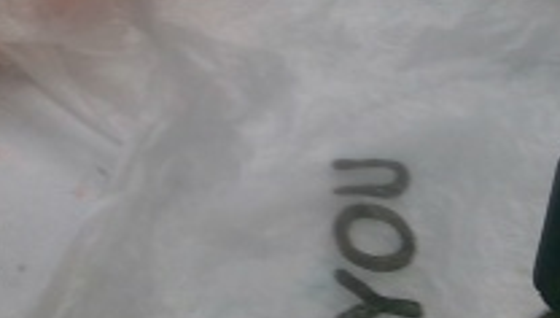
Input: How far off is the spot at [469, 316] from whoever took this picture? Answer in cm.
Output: 18.6 centimetres.
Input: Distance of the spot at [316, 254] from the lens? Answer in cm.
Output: 19.8 centimetres.
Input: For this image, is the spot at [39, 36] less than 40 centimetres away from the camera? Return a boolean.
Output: True
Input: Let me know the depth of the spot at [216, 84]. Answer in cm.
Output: 25.7 centimetres.
